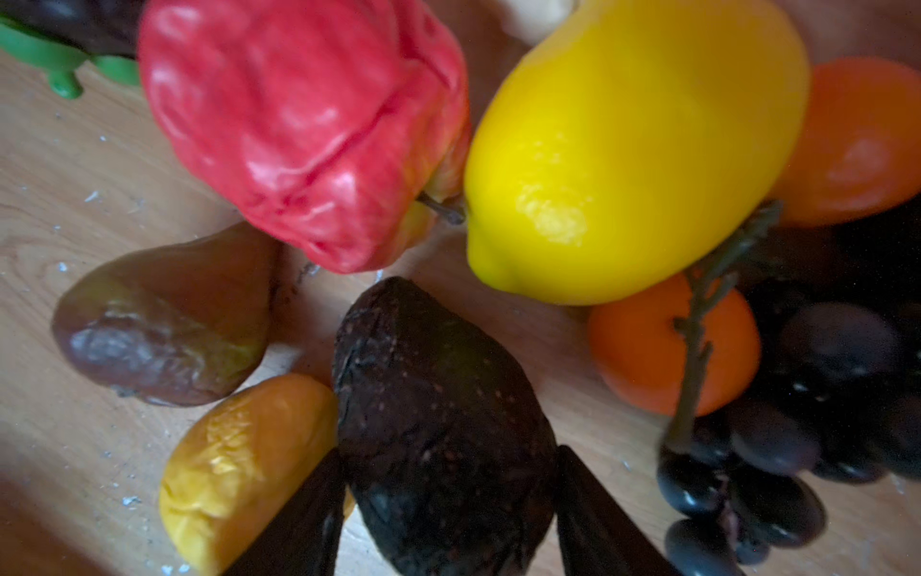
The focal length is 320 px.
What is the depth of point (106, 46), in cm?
10.3
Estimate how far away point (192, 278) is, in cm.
9.5
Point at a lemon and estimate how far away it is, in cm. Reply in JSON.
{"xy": [633, 149], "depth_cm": 6.4}
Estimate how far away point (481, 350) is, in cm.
8.6
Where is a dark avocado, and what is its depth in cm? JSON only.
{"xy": [438, 424], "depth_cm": 7.4}
